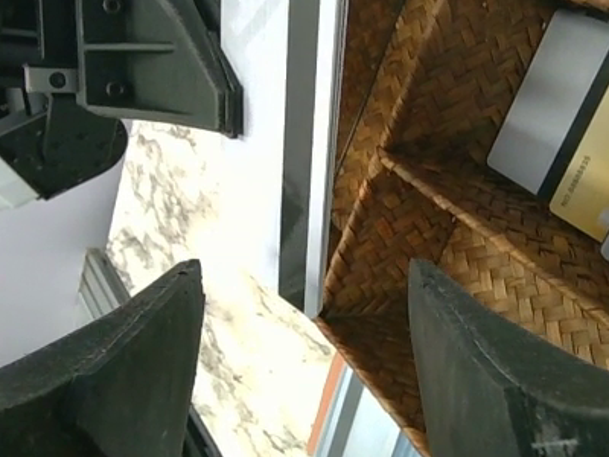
Prompt: Depth reading at the point at <73, 107>, in centimeters?
Response: The point at <73, 107> sits about 30.7 cm away.

Prompt: Between the point at <73, 107> and the point at <556, 207>, what's the distance, in centimeters?
Response: Straight line: 24.2 cm.

Prompt: Compute the norm of the vector from the point at <54, 311> to the point at <241, 363>. Use centimeters.
Response: Estimated: 48.7 cm.

Prompt: Estimate how far the point at <384, 93> lies from the point at <440, 147> in the physical scene. Use centimeters.
Response: Straight line: 10.1 cm.

Prompt: Quick one: depth of the point at <54, 311>, in centimeters?
Response: It's 89.9 cm away.

Prompt: How far is the point at <556, 207> from me, looking through this camera, in centimeters?
Response: About 26.7 cm.

Prompt: i need the depth for the point at <241, 363>
Use centimeters.
Response: Looks like 52.8 cm.

Prompt: Is the point at <384, 93> nearer to the point the photo was taken from than the point at <8, 381>?
Response: no

